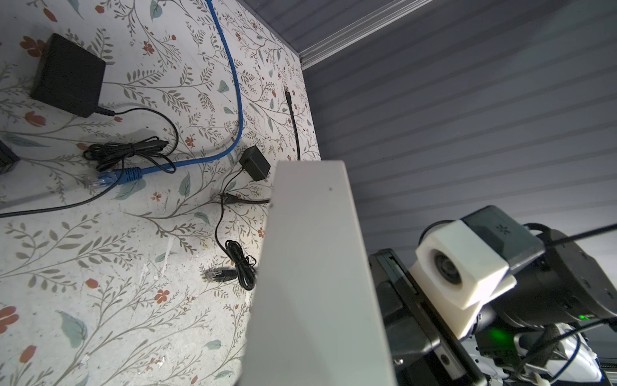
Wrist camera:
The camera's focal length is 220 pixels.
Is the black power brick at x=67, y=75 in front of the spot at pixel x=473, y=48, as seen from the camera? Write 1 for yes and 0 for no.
1

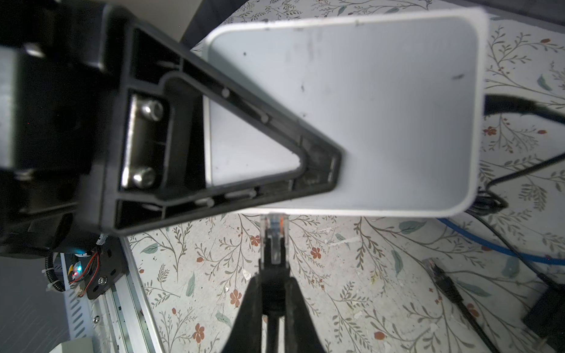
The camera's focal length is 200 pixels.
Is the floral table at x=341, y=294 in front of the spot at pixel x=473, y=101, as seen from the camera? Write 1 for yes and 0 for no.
0

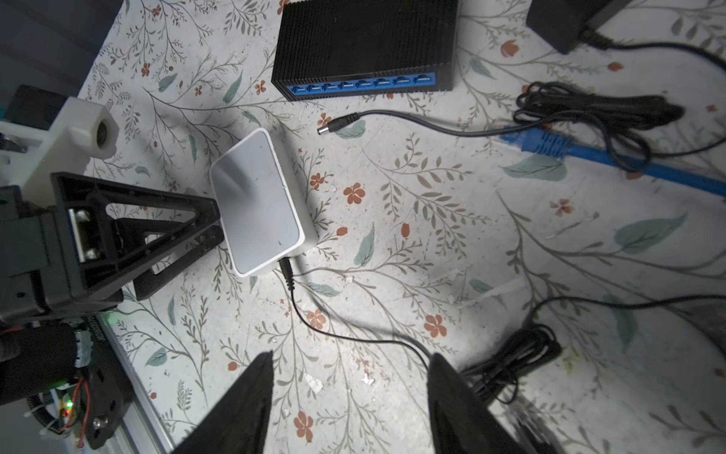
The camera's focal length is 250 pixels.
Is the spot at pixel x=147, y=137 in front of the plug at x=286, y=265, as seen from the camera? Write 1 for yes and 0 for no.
0

